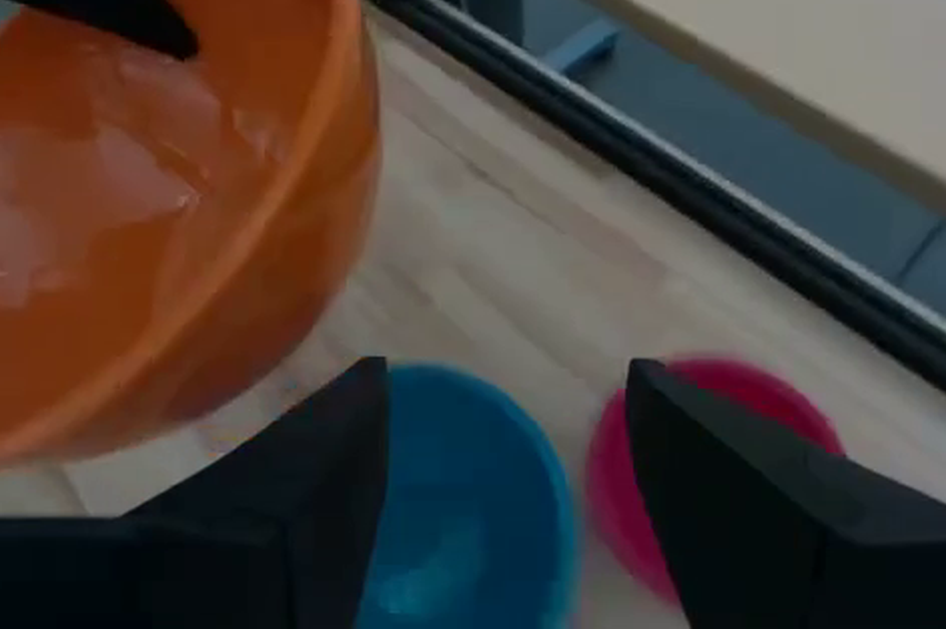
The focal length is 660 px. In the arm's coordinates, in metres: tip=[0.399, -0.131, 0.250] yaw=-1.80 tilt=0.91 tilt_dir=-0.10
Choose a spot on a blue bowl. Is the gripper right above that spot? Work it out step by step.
Blue bowl: at (474, 559)
Spot straight below the gripper: (544, 553)
Gap right in the image ≈ -0.037 m
Gap up in the image ≈ 0.004 m
Image right, in the arm's axes = (cos(yaw), sin(yaw)) = (cos(-1.80), sin(-1.80)) = (-0.227, -0.974)
Image up, in the arm's axes = (-sin(yaw), cos(yaw)) = (0.974, -0.227)
Move = gap right · image right + gap up · image up = -0.037 · (-0.227, -0.974) + 0.004 · (0.974, -0.227) = (0.012, 0.035) m
New position = tip + move = (0.399, -0.131) + (0.012, 0.035) = (0.411, -0.096) m
Distance to move = √(0.012² + 0.035²) = 0.037 m
Lined up (within 0.02 m)? 0.037 ≥ 0.02, so no
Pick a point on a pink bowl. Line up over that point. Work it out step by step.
Pink bowl: at (608, 509)
Spot straight below the gripper: (544, 553)
Gap right in the image ≈ 0.030 m
Gap up in the image ≈ 0.018 m
Image right, in the arm's axes = (cos(yaw), sin(yaw)) = (cos(-1.80), sin(-1.80)) = (-0.227, -0.974)
Image up, in the arm's axes = (-sin(yaw), cos(yaw)) = (0.974, -0.227)
Move = gap right · image right + gap up · image up = 0.030 · (-0.227, -0.974) + 0.018 · (0.974, -0.227) = (0.011, -0.033) m
New position = tip + move = (0.399, -0.131) + (0.011, -0.033) = (0.410, -0.164) m
Distance to move = √(0.011² + (-0.033)²) = 0.035 m
Lined up before moving (within 0.02 m)? 0.035 ≥ 0.02, so no
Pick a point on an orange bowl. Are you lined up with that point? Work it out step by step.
Orange bowl: at (101, 249)
Spot straight below the gripper: (544, 553)
Gap right in the image ≈ -0.176 m
Gap up in the image ≈ 0.109 m
Image right, in the arm's axes = (cos(yaw), sin(yaw)) = (cos(-1.80), sin(-1.80)) = (-0.227, -0.974)
Image up, in the arm's axes = (-sin(yaw), cos(yaw)) = (0.974, -0.227)
Move = gap right · image right + gap up · image up = -0.176 · (-0.227, -0.974) + 0.109 · (0.974, -0.227) = (0.146, 0.147) m
New position = tip + move = (0.399, -0.131) + (0.146, 0.147) = (0.545, 0.016) m
Distance to move = √(0.146² + 0.147²) = 0.207 m
Lined up (within 0.02 m)? 0.207 ≥ 0.02, so no
